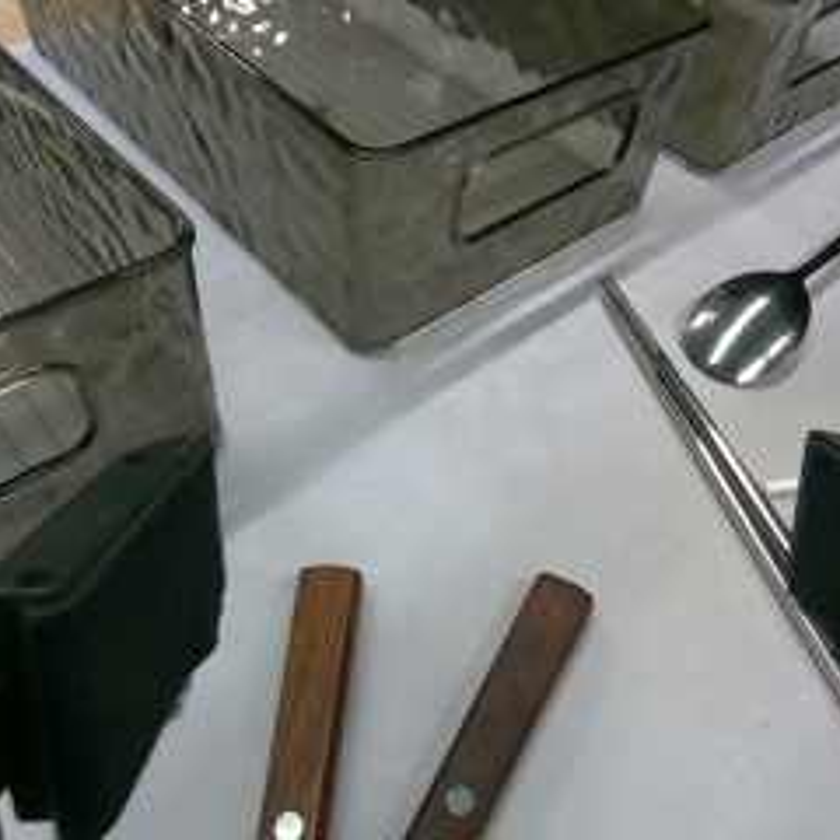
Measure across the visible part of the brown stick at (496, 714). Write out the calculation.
Physical span ≈ 1.4 cm
Edge pixels: (472, 702), (529, 731)
Span in the image = √((529 − 472)² + (731 − 702)²) = 64 px
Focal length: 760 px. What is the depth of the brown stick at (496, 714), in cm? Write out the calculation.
Depth = focal length × physical span / span in the image = 760 × 1.4 / 64 = 16.6 cm
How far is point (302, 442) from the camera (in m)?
0.228
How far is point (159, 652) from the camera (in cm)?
8.0
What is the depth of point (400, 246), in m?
0.222
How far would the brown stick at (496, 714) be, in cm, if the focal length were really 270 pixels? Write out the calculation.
Depth = focal length × physical span / span in the image = 270 × 1.4 / 64 = 5.9 cm
